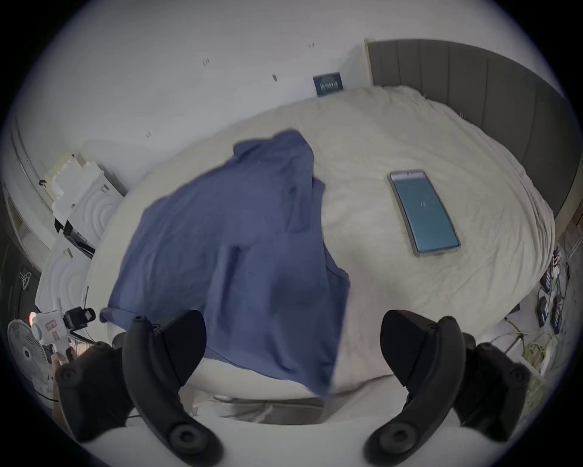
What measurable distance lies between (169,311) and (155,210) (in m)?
0.413

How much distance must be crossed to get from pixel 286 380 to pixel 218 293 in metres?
0.152

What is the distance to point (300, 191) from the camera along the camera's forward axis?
273 mm

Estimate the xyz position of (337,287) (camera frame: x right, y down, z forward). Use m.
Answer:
(0.057, 0.065, 0.200)

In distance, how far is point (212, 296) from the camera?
230mm

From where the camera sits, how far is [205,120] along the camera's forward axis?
2.922 feet

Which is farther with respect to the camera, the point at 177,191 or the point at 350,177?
the point at 177,191

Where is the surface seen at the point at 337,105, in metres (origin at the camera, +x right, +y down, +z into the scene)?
(0.179, -0.494, 0.531)

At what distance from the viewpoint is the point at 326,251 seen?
23.1cm

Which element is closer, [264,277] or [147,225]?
[264,277]

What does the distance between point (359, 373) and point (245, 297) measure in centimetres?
17.8

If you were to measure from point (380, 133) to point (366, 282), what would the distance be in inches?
14.60

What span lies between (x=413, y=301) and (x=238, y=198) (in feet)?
1.177

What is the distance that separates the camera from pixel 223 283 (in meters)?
0.237

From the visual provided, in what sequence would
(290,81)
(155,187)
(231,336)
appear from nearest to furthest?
(231,336)
(155,187)
(290,81)

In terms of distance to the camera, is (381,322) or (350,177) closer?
(381,322)

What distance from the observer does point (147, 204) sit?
56.7 cm

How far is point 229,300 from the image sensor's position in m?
0.228

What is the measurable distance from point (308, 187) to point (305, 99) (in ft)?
2.917

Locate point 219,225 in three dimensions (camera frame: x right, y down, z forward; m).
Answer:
(-0.144, -0.016, 0.325)

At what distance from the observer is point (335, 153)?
0.347 m

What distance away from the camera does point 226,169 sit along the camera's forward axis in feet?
1.418

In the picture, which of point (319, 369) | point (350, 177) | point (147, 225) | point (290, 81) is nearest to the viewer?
point (319, 369)
